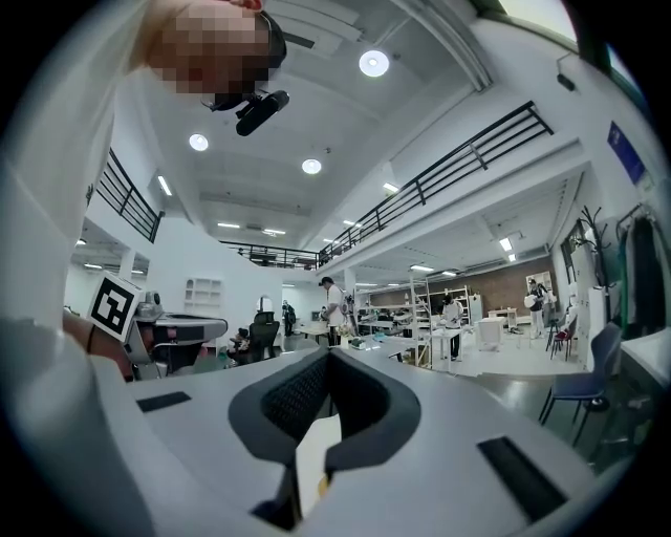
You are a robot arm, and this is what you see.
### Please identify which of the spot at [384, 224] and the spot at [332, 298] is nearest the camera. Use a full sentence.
Of the spot at [384, 224] and the spot at [332, 298], the camera is closer to the spot at [332, 298].

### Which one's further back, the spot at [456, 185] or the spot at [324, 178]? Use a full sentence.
Of the pair the spot at [456, 185] and the spot at [324, 178], the one farther out is the spot at [324, 178].

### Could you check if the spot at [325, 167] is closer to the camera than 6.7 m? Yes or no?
Yes.

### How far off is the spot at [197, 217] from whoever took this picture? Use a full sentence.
Measured from the camera, the spot at [197, 217] is 6.07 m away.

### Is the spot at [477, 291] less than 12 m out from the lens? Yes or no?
Yes.

